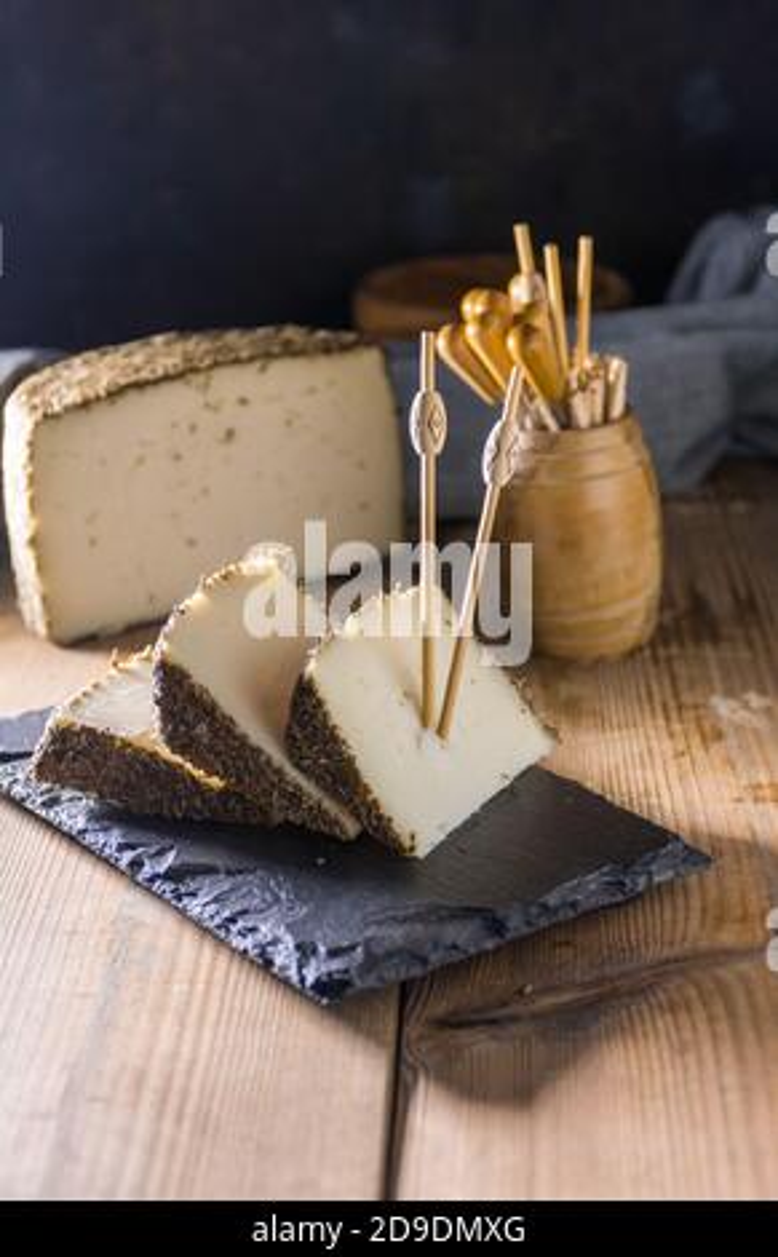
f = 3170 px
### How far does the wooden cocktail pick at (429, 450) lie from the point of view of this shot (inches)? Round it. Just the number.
31

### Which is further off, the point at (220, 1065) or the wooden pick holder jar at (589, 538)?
wooden pick holder jar at (589, 538)

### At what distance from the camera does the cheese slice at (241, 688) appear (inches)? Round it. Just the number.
31

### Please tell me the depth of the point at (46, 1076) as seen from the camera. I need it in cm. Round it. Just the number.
72

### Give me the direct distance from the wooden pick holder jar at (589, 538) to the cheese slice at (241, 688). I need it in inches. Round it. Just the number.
6

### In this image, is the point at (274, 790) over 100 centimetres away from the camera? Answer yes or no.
No

